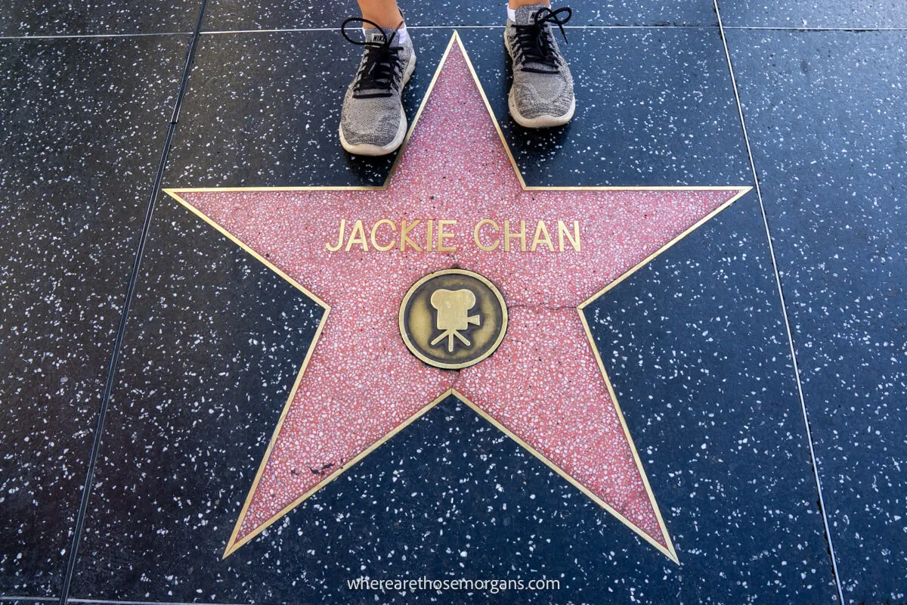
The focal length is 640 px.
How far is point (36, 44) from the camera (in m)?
1.165
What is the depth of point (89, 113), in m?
1.093
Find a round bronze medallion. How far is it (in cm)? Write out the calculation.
Location: (453, 318)
Opposite edges: (400, 324), (506, 312)
Size in pixels = sqrt((506 - 400)^2 + (324 - 312)^2) = 107 px
Actual size ≈ 15.3 cm
Depth = focal length * actual size / size in pixels = 640 * 15.3 / 107 = 91.5 cm
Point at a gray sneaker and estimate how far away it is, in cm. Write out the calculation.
Location: (376, 94)
Opposite edges: (367, 153), (387, 30)
Size in pixels = sqrt((387 - 367)^2 + (153 - 30)^2) = 125 px
Actual size ≈ 19.8 cm
Depth = focal length * actual size / size in pixels = 640 * 19.8 / 125 = 101.4 cm
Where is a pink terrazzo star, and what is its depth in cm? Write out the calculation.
Location: (530, 284)
Opposite edges: (177, 198), (744, 189)
Size in pixels = sqrt((744 - 177)^2 + (198 - 189)^2) = 567 px
Actual size ≈ 82.6 cm
Depth = focal length * actual size / size in pixels = 640 * 82.6 / 567 = 93.2 cm
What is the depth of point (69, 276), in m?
0.971
